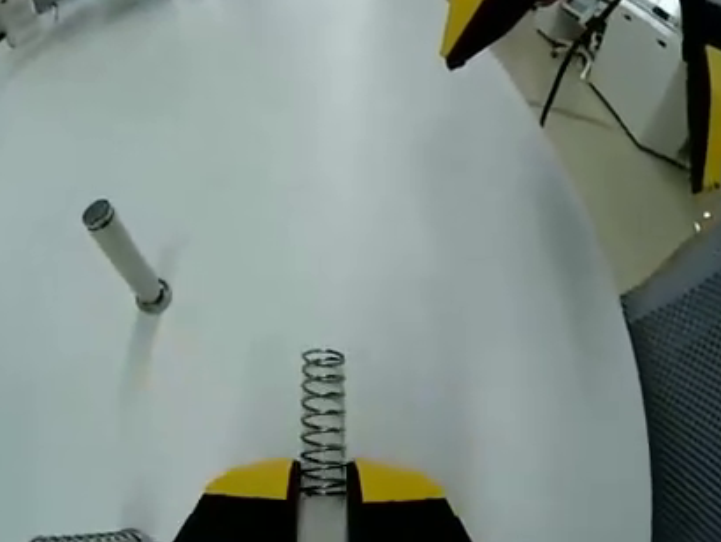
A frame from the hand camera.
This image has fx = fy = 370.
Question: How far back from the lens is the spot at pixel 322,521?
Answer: Relative to the camera, the spot at pixel 322,521 sits at a depth of 10.7 centimeters.

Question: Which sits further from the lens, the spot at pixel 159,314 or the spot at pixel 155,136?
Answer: Of the spot at pixel 155,136 and the spot at pixel 159,314, the one sitting further away is the spot at pixel 155,136.

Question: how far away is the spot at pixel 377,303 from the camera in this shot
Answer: From where the picture was taken, the spot at pixel 377,303 is about 15.6 centimeters away.

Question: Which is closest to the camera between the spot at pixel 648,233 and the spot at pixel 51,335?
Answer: From the camera's viewpoint, the closer of the spot at pixel 648,233 and the spot at pixel 51,335 is the spot at pixel 51,335.

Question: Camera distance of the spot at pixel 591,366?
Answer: The spot at pixel 591,366 has a depth from the camera of 14.8 centimeters.

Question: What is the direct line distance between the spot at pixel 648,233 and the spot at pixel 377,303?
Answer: Between the spot at pixel 648,233 and the spot at pixel 377,303, the distance is 186.9 centimeters.

